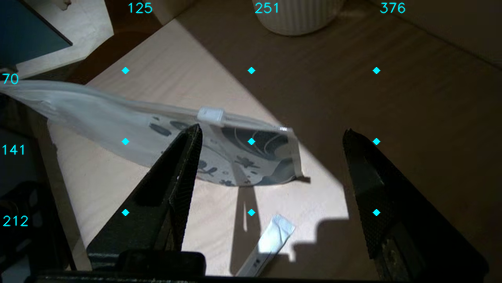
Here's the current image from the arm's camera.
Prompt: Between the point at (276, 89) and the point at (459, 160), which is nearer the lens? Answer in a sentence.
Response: Of the point at (459, 160) and the point at (276, 89), the one in front from the camera's view is the point at (459, 160).

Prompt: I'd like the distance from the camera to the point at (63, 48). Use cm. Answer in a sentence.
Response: The camera's distance to the point at (63, 48) comes out to 148.3 cm.

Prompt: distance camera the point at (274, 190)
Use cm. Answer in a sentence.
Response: From where the picture was taken, the point at (274, 190) is about 19.1 cm away.

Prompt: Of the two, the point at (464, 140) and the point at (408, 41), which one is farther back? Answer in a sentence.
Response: Comparing how far the point at (464, 140) and the point at (408, 41) are from the camera, the farther is the point at (408, 41).

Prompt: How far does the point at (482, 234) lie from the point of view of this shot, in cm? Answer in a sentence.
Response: Relative to the camera, the point at (482, 234) sits at a depth of 15.0 cm.

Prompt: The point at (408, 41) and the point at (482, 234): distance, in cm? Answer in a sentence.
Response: Measured point to point, the point at (408, 41) and the point at (482, 234) are 15.6 cm apart.

